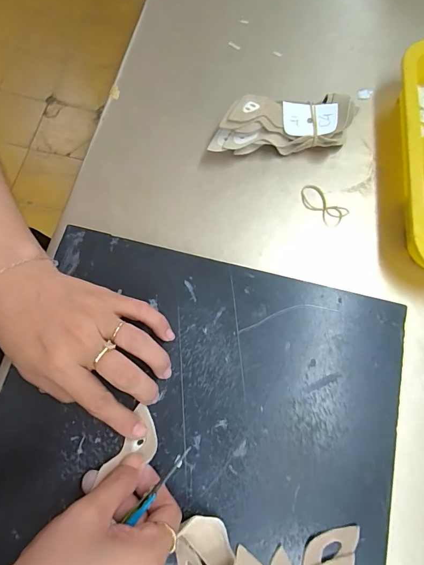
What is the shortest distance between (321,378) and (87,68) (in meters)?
1.46

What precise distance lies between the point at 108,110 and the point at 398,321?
35.7 centimetres

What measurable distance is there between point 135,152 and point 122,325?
20.3cm

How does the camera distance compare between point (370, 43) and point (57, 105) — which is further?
point (57, 105)

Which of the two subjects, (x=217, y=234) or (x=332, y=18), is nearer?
(x=217, y=234)

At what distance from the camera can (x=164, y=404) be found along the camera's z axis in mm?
271

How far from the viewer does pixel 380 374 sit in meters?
0.28

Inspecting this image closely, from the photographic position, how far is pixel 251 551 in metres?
0.24

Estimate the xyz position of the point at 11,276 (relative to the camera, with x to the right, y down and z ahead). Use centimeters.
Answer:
(-14.1, -0.4, 24.8)

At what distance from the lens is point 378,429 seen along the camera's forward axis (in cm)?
26.8

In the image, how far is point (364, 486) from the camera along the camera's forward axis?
0.842 ft

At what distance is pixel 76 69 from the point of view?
1319 mm

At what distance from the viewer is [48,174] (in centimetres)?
116.7

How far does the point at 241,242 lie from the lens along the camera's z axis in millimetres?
331

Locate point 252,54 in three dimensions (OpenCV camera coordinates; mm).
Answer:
(47, -263, 406)

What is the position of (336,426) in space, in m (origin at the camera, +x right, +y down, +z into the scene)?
(0.095, 0.110, 0.268)

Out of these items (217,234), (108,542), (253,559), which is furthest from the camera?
(217,234)

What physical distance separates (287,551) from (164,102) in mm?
416

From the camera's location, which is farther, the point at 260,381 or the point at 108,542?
the point at 260,381

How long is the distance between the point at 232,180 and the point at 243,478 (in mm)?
265

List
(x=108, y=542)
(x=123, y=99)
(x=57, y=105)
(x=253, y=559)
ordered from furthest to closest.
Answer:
(x=57, y=105) → (x=123, y=99) → (x=253, y=559) → (x=108, y=542)

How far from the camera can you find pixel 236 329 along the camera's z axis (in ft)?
0.95

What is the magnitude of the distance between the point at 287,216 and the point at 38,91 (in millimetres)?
1373
